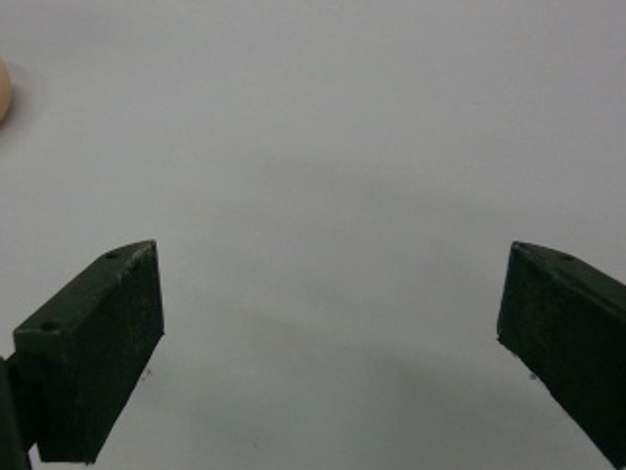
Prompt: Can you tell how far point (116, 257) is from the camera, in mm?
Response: Estimated at 82 mm.

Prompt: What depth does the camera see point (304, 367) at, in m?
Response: I'd estimate 0.120 m.

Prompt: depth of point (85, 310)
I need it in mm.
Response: It's roughly 64 mm from the lens.

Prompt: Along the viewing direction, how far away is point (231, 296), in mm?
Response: Its depth is about 131 mm.

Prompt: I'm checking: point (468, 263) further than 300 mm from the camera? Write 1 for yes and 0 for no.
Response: 0

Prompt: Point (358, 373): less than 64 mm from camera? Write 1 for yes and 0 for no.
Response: 0

